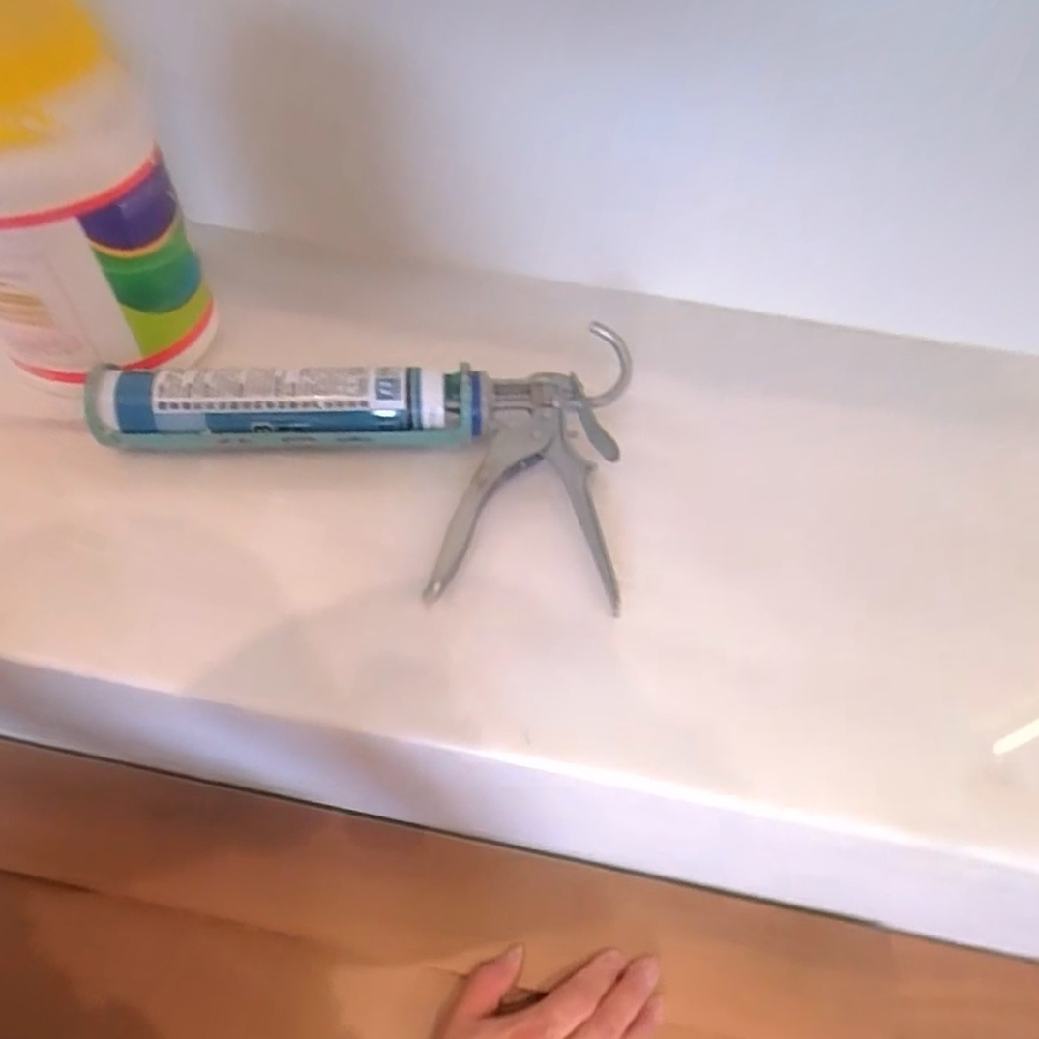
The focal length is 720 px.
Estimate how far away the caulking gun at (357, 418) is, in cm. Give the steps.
Opposite edges: (90, 431), (621, 455)
Physical size ≈ 33.6 cm
Apparent size = √((621 − 90)² + (455 − 431)²) = 532 px
Depth = focal length × physical size ÷ apparent size = 720 × 33.6 ÷ 532 = 45.5 cm
